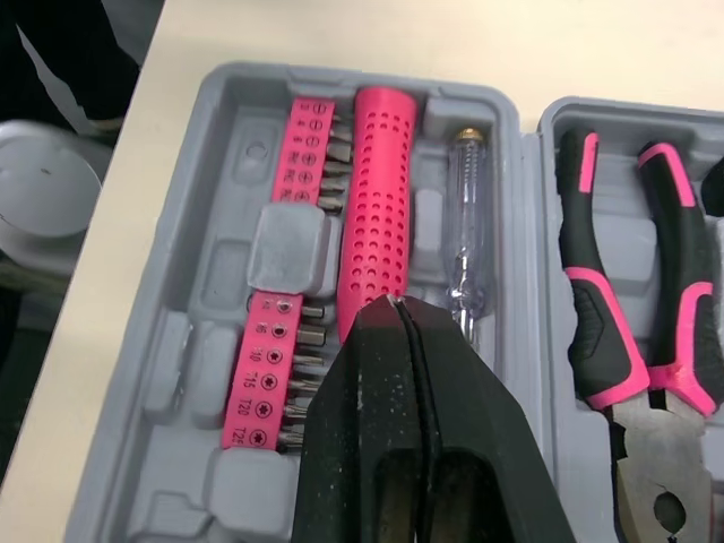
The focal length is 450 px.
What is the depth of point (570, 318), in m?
0.140
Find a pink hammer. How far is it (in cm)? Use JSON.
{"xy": [380, 192], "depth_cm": 14.9}
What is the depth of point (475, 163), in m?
0.163
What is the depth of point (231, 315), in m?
0.145
